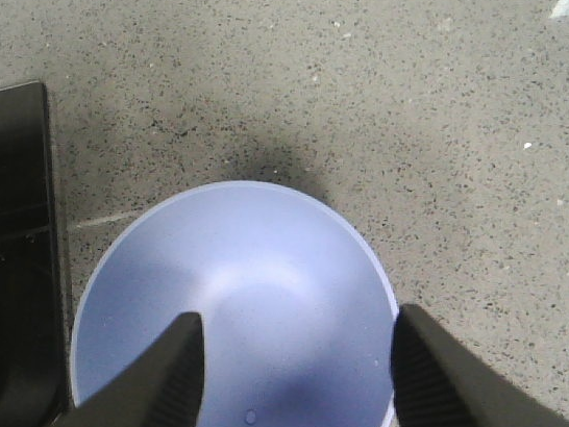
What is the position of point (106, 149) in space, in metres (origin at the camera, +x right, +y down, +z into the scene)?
(-0.119, -0.043, 0.348)

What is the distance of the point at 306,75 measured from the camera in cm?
34.2

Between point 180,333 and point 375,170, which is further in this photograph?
point 375,170

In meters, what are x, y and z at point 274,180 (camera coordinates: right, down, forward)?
(-0.006, -0.021, 0.324)

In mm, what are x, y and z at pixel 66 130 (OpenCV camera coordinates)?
(-149, -57, 356)

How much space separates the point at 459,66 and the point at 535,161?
7.8cm

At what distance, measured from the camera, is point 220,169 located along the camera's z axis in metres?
0.332

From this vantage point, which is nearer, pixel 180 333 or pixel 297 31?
pixel 180 333

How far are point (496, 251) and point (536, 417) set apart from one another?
23.9 cm

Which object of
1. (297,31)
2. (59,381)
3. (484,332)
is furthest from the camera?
(297,31)

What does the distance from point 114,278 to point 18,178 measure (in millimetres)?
138

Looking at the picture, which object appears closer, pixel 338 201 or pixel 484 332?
pixel 484 332

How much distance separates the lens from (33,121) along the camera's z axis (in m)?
0.355

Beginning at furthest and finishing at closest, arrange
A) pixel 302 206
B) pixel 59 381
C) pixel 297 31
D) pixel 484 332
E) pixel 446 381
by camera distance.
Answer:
pixel 297 31, pixel 59 381, pixel 484 332, pixel 302 206, pixel 446 381

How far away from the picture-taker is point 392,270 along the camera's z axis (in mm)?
300

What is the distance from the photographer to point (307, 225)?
259mm

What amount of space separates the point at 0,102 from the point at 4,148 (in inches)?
1.38

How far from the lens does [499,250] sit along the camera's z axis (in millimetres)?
293

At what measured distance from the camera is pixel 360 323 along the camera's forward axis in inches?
10.04

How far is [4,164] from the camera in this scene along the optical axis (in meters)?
0.350

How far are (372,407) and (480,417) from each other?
0.166m

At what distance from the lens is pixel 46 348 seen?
31.6 cm

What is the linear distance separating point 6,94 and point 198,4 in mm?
147
